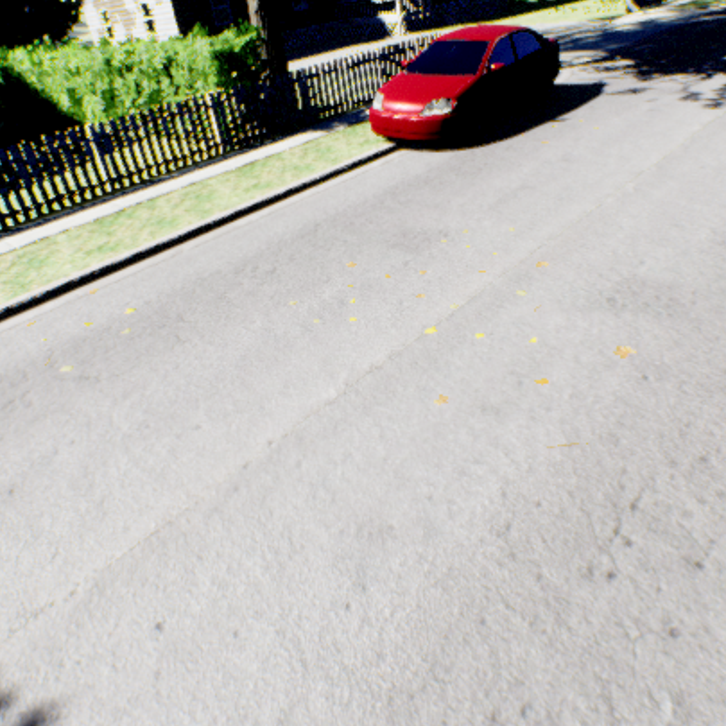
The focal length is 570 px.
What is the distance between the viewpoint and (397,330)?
5.22 m

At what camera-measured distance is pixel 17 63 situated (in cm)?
1943

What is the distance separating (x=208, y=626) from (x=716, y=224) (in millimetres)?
6078

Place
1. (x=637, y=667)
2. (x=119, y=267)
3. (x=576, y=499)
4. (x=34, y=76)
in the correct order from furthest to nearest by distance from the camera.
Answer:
(x=34, y=76), (x=119, y=267), (x=576, y=499), (x=637, y=667)

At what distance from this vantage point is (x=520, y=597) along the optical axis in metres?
3.07

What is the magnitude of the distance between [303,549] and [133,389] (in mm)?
2433

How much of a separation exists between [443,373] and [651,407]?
4.85 feet

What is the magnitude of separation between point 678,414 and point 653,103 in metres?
9.04

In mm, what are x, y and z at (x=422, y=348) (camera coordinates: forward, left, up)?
(4937, -507, 145)

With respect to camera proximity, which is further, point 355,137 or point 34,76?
point 34,76

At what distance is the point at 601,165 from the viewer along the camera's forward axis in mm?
7984

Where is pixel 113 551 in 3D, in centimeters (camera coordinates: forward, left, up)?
(368, 152, -112)

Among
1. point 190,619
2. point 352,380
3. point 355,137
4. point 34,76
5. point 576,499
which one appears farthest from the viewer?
point 34,76

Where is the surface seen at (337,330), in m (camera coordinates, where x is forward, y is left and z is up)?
(5.37, 0.23, 0.32)

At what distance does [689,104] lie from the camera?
32.6 feet

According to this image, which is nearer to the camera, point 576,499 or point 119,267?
point 576,499

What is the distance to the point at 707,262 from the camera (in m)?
5.42

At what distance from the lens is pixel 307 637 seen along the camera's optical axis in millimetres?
3069

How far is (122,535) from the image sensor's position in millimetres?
3767

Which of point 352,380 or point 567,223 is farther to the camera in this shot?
point 567,223

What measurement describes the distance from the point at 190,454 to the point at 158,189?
7.24m

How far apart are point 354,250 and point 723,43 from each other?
14.0m

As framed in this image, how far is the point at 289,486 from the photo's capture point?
153 inches
